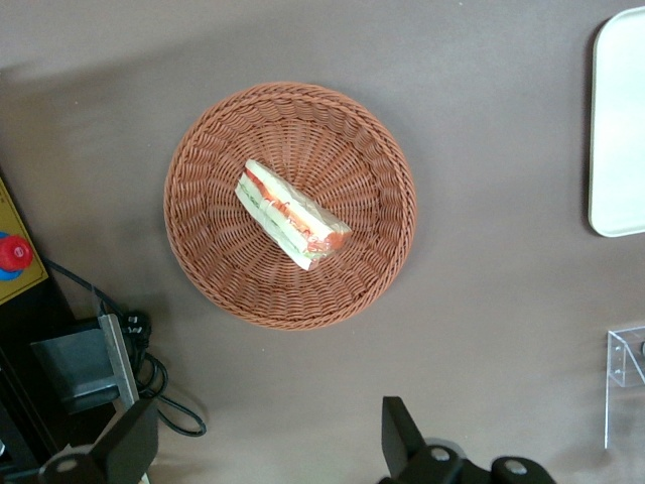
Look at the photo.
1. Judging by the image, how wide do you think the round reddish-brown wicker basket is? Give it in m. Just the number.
0.290
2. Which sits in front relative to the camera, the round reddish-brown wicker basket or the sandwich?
sandwich
